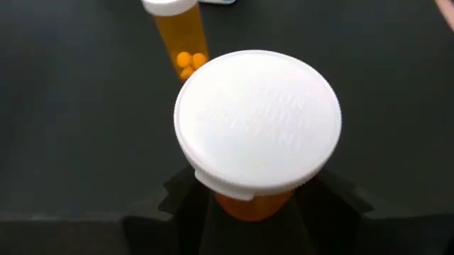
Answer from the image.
If you number the objects in this photo along a horizontal line so that the smaller amber bottle at <175, 13> gets a larger number than the white cap at <257, 112>, do you start counting from the right or left?
1. right
2. left
-> 1. right
To switch this shot from landscape to portrait, suppose you rotate it a quarter turn to the right, clockwise. Would the smaller amber bottle at <175, 13> then sit below or above the white cap at <257, 112>?
1. above
2. below
-> 1. above
If the image is covered over from the top downward, is the white cap at <257, 112> hidden before the smaller amber bottle at <175, 13>?
1. yes
2. no
-> 2. no
